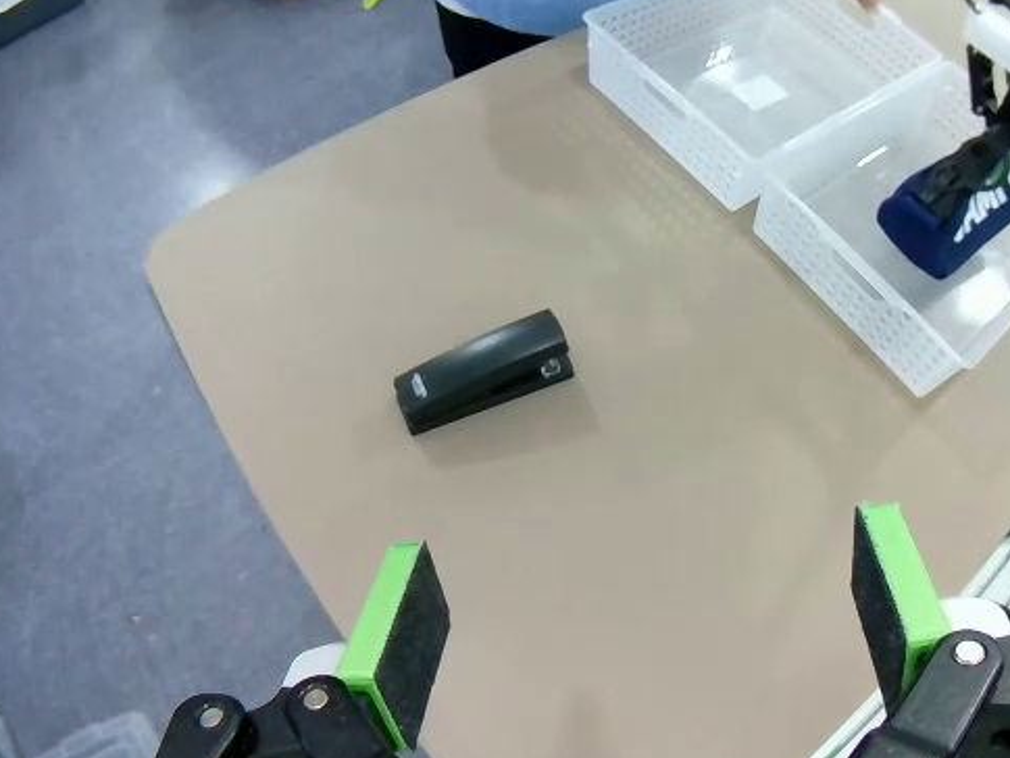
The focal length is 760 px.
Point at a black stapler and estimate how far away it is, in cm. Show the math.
Position in the image: (517, 359)
Edges: (398, 402), (564, 341)
Span in pixels = √((564 - 398)² + (402 - 341)²) = 177 px
Actual span ≈ 11.4 cm
Distance from the camera = focal length × actual span / span in pixels = 760 × 11.4 / 177 = 48.9 cm
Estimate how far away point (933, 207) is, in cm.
48.9
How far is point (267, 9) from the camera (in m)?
2.106
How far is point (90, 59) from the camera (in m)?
1.960
